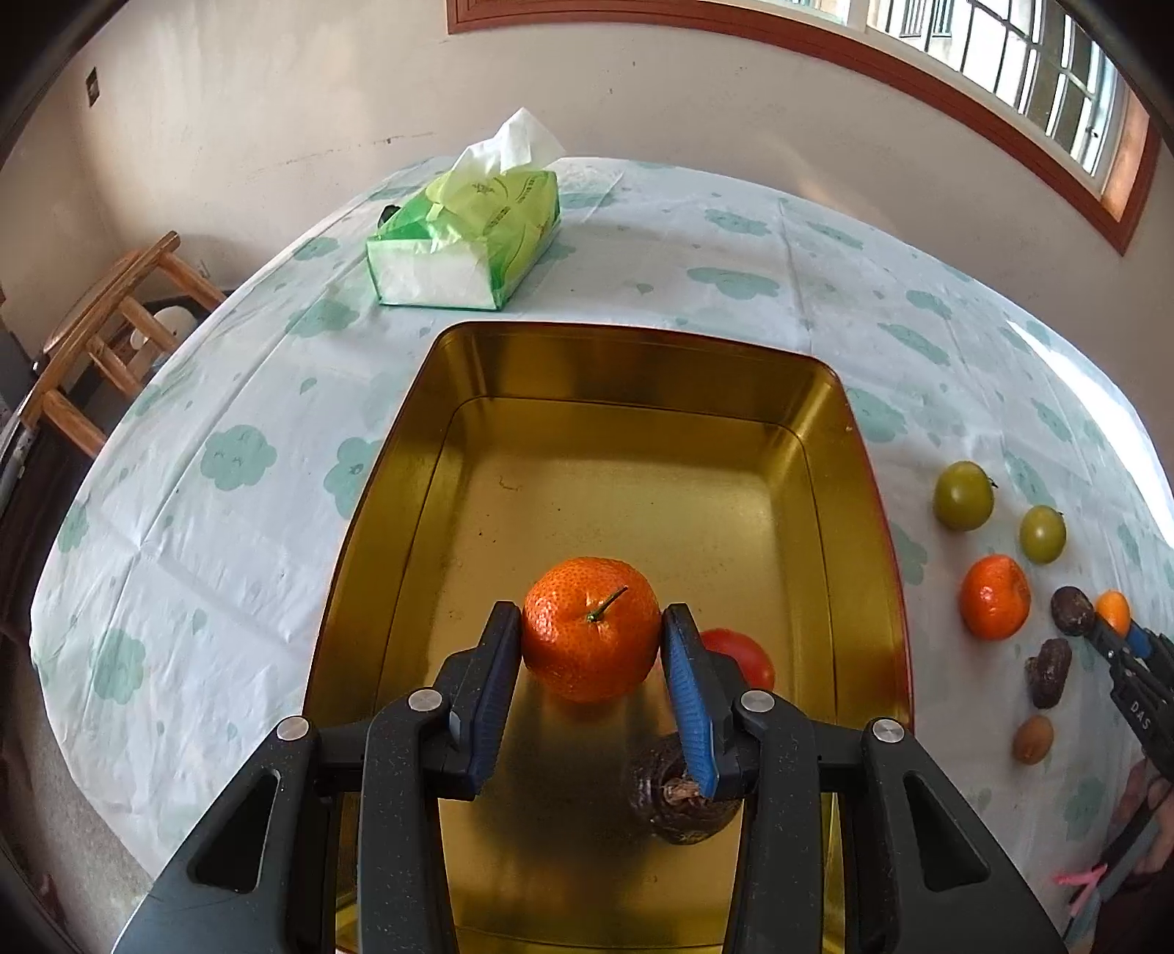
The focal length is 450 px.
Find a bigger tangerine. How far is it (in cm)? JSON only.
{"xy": [593, 614], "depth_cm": 10.5}
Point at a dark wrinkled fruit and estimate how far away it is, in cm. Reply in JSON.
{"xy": [666, 800], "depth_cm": 11.0}
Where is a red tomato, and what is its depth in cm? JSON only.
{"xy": [760, 667], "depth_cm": 13.1}
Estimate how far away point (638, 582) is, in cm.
11.5
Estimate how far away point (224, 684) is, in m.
0.139
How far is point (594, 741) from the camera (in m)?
0.141
